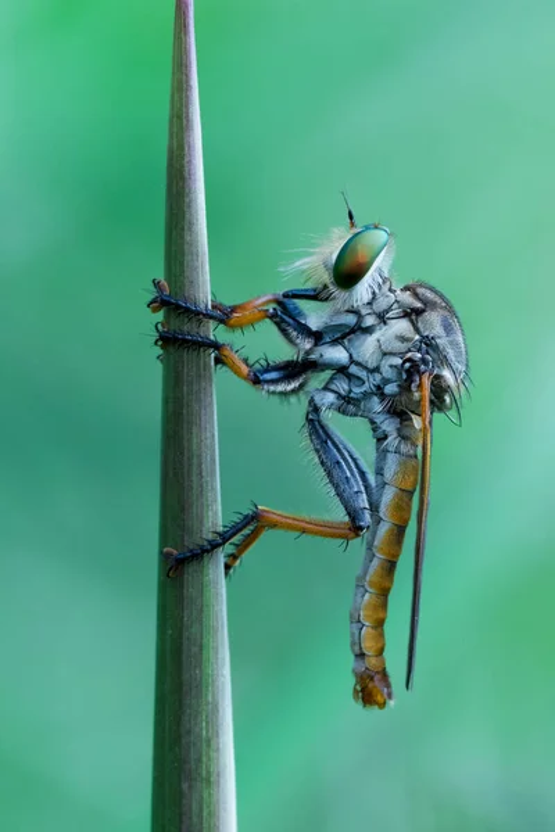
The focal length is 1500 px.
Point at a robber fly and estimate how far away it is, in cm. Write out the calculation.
Pixel: (361, 380)
Edge pixels: (348, 210), (373, 705)
Size in the image = sqrt((373 - 348)^2 + (705 - 210)^2) = 496 px
Physical size ≈ 2.0 cm
Distance from the camera = focal length * physical size / size in the image = 1500 * 2.0 / 496 = 6.0 cm
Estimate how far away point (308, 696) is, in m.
0.059
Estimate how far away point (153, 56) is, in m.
0.060
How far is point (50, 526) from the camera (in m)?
0.055
